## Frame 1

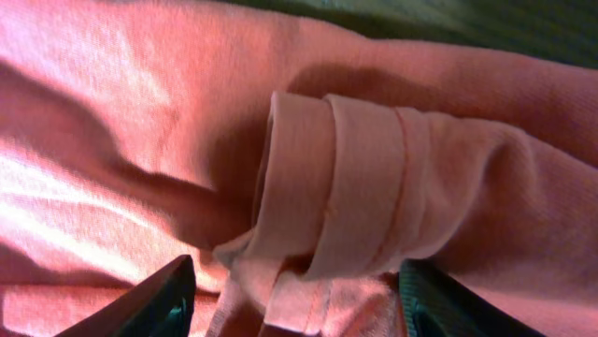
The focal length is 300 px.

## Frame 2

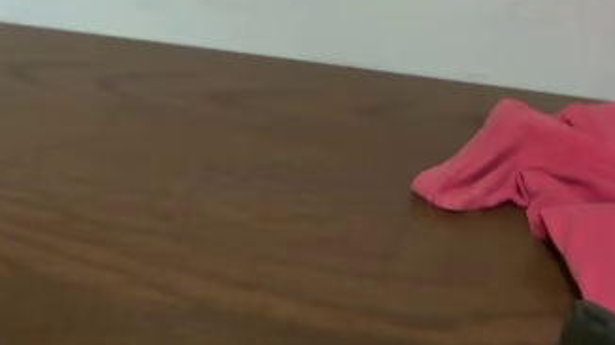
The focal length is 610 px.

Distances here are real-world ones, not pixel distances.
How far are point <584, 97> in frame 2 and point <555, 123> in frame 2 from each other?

Roughly 7.1 in.

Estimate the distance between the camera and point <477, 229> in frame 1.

It's 3.1 in away.

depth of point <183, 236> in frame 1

Somewhere near 3.7 in.

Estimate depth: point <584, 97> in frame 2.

I'd estimate 23.7 in.

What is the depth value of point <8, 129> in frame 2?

Estimated at 17.9 in.

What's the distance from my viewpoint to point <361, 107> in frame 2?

21.3 in from the camera.

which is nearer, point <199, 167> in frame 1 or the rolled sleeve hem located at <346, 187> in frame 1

the rolled sleeve hem located at <346, 187> in frame 1

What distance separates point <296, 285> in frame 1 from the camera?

The camera is 3.3 in from point <296, 285> in frame 1.

